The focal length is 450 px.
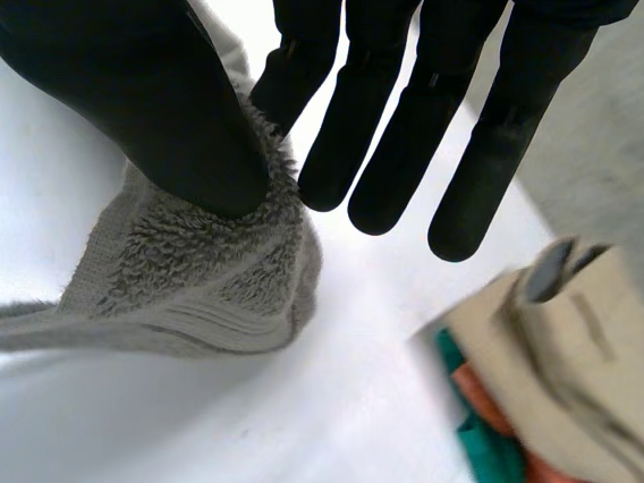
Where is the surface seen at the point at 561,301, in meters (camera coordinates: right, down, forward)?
(0.152, 0.038, 0.284)

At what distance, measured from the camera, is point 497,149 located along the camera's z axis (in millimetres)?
119

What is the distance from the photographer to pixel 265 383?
0.978ft

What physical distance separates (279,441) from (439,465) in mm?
148

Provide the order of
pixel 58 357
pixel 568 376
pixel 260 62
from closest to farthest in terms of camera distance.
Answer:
pixel 58 357 → pixel 568 376 → pixel 260 62

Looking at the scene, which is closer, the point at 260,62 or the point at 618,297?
the point at 618,297

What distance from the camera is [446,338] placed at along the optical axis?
406 mm

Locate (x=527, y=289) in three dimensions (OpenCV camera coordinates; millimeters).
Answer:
(159, 37, 345)

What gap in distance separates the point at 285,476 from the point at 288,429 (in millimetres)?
28

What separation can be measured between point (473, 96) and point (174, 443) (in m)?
0.657

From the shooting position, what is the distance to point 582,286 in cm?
30.2

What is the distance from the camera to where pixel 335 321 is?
1.168 feet

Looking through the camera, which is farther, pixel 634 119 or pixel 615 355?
pixel 634 119

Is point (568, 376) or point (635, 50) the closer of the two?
point (568, 376)

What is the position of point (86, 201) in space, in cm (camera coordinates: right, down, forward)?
(-15.1, -2.6, 28.3)

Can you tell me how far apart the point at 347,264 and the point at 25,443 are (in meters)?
0.257

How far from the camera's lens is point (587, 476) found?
0.280 metres

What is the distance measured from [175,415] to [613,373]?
26.9 centimetres

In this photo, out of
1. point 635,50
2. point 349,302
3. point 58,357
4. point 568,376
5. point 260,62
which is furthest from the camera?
point 635,50

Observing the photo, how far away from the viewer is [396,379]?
367 mm

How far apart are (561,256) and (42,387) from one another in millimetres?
407

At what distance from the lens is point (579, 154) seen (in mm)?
639

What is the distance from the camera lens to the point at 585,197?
652 mm
